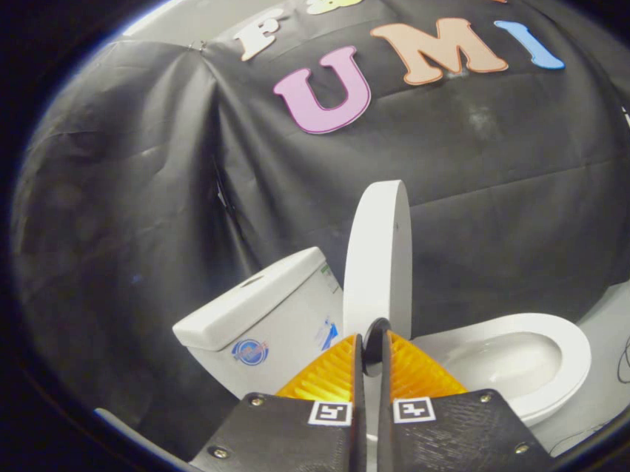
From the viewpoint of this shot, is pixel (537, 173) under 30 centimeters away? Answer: no
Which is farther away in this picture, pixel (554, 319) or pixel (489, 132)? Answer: Pixel (489, 132), by depth.
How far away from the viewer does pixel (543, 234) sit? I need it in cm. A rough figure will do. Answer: 47 centimeters or so.
